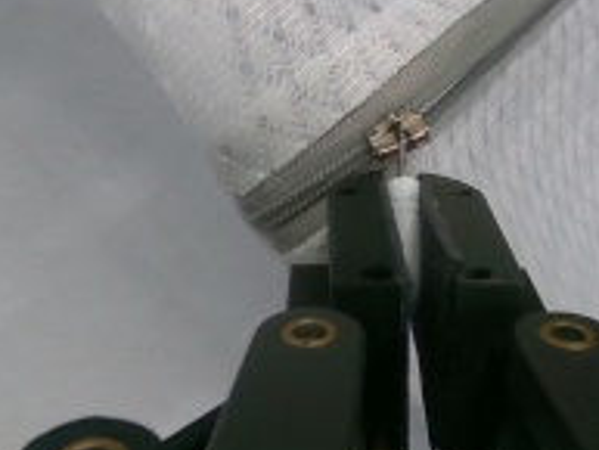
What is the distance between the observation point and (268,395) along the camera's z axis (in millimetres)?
67

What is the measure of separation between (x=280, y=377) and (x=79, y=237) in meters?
0.088

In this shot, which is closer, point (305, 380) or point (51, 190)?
point (305, 380)

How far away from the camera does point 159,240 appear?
149 millimetres

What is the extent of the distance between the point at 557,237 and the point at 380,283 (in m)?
0.099

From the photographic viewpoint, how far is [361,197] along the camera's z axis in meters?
0.113

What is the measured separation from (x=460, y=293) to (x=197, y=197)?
0.288 ft

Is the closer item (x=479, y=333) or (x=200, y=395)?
(x=479, y=333)

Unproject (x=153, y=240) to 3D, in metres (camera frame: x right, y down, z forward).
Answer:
(-0.031, 0.003, 0.149)

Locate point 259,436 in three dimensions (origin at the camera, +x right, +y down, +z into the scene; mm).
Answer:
(-4, 19, 62)

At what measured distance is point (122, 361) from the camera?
0.137 m

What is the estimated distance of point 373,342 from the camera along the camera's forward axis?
0.279 feet

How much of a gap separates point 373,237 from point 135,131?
8.2cm

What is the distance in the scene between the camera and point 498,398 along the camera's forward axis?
81mm

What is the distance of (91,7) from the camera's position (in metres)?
0.170

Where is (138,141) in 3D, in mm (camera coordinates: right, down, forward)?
(-36, -19, 158)

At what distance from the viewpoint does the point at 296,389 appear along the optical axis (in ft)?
0.223

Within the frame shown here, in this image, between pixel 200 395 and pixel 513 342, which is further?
pixel 200 395

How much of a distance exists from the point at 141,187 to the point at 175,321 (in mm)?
32

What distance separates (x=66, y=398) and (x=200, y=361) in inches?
1.02

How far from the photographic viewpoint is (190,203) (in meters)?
0.154
